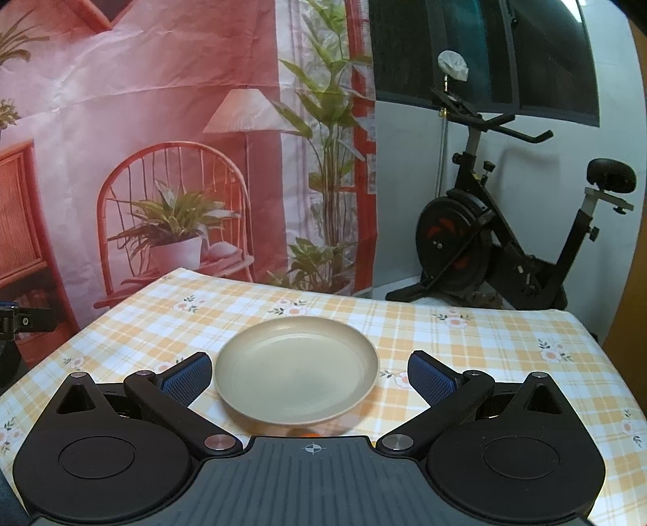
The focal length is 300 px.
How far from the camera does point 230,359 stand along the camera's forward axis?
372 mm

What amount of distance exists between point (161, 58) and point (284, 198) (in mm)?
534

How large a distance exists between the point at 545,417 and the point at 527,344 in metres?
0.428

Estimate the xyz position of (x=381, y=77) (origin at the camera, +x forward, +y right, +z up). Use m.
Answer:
(1.329, 0.387, 1.113)

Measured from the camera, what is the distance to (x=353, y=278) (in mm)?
1126

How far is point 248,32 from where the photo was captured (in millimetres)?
591

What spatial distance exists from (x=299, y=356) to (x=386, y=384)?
0.390 feet

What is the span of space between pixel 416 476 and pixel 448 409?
1.07 inches

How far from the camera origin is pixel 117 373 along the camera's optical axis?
355mm

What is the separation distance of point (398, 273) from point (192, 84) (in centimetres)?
139.6

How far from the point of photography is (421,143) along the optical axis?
4.647 ft

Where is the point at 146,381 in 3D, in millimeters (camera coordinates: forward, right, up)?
(80, -50, -30)

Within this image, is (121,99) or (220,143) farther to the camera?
(220,143)

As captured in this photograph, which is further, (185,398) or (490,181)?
(490,181)

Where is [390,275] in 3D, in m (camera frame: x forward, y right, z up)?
(1.630, 0.445, 0.042)

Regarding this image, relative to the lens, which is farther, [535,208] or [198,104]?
[535,208]

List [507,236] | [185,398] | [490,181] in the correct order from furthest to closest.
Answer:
[490,181] → [507,236] → [185,398]

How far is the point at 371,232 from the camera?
3.609ft

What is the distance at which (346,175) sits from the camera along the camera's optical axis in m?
0.956

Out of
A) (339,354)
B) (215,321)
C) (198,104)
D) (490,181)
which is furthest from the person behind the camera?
(490,181)

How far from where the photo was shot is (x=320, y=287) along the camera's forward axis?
1049 millimetres

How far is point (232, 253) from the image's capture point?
82.2cm

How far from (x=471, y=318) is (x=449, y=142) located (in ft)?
4.650
